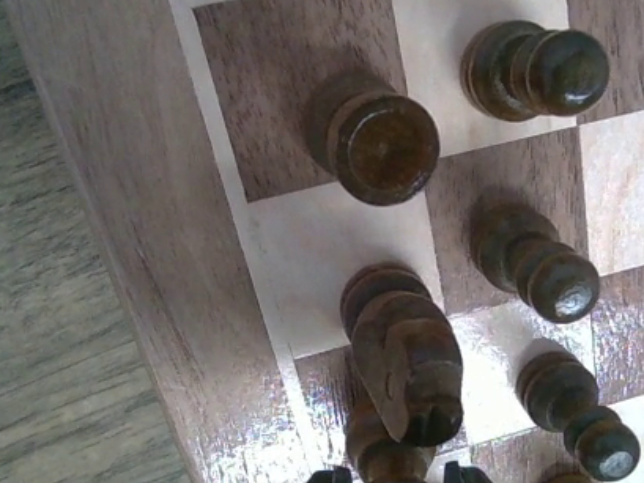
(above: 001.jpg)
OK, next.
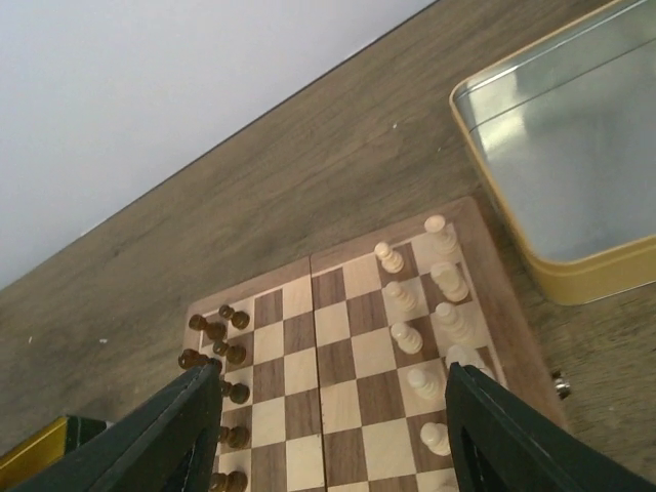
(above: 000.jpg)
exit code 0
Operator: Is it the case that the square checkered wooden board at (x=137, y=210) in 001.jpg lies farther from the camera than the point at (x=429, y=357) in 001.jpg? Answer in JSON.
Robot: {"value": true}
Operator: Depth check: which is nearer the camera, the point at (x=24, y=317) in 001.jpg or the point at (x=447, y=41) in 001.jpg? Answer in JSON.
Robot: {"value": "point at (x=447, y=41) in 001.jpg"}
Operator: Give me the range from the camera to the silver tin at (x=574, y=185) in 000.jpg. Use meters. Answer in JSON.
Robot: {"value_m": 0.291}
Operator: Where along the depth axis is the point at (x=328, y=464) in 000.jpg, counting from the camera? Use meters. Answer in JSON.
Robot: {"value_m": 0.253}
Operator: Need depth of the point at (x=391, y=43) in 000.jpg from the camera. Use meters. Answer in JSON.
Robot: {"value_m": 0.502}
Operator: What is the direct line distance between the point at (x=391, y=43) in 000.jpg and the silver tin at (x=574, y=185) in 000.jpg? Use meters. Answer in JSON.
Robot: {"value_m": 0.315}
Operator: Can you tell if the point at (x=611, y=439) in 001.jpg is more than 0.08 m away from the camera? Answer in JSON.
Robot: {"value": true}
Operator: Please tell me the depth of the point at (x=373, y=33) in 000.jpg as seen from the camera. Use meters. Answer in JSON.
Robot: {"value_m": 0.549}
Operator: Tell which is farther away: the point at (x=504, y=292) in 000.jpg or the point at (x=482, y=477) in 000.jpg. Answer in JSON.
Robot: {"value": "point at (x=504, y=292) in 000.jpg"}
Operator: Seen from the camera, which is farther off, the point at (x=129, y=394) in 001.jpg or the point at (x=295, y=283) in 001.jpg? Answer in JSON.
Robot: {"value": "point at (x=129, y=394) in 001.jpg"}
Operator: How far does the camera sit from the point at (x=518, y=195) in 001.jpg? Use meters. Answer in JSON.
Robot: {"value_m": 0.110}
